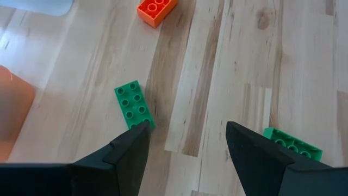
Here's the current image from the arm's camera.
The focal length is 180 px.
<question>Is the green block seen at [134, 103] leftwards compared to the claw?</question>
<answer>yes</answer>
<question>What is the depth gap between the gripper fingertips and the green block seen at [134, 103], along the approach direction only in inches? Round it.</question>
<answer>The forward offset of the green block seen at [134, 103] from the gripper's fingertips along the tool axis is 4 inches.</answer>
